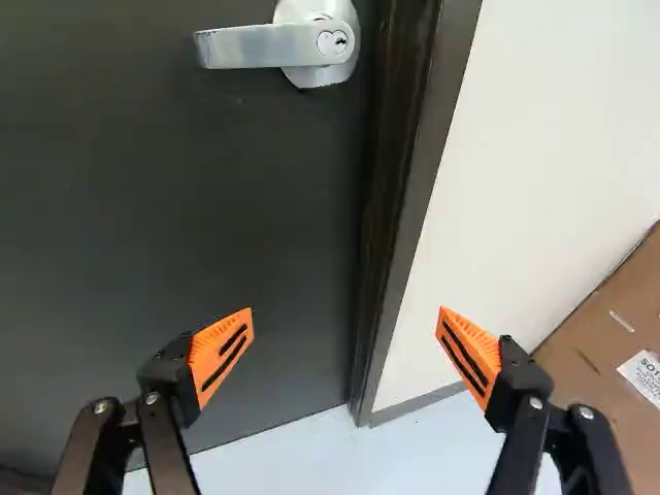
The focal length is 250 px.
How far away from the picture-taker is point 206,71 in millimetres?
226

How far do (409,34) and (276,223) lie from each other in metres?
0.24

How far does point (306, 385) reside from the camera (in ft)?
2.22

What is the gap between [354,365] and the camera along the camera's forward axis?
2.102 ft

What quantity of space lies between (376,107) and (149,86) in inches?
8.63

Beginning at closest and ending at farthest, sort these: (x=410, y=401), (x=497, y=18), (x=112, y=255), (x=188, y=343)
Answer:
(x=188, y=343)
(x=497, y=18)
(x=112, y=255)
(x=410, y=401)

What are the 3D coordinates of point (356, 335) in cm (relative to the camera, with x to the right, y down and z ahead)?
(4.2, 17.7, 55.8)

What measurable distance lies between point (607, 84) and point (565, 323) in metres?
0.78

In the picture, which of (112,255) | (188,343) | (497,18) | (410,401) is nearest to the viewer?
(188,343)

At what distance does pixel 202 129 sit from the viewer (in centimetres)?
25.2

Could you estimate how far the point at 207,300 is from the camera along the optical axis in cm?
39.0

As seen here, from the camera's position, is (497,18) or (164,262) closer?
(497,18)

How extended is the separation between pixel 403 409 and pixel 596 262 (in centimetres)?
69.9

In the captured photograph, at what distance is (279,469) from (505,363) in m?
0.91

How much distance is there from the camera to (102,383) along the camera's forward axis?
43.6cm

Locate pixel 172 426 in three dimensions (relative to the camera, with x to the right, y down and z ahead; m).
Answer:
(-0.064, 0.066, 0.095)

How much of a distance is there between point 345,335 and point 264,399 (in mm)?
297

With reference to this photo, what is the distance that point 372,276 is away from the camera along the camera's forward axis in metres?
0.40

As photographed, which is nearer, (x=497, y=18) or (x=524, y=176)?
(x=497, y=18)

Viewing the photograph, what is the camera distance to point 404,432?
830 mm

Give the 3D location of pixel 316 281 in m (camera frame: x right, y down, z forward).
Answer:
(-0.038, 0.041, 0.436)

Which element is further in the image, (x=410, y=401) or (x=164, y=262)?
(x=410, y=401)

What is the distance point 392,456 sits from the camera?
2.554ft
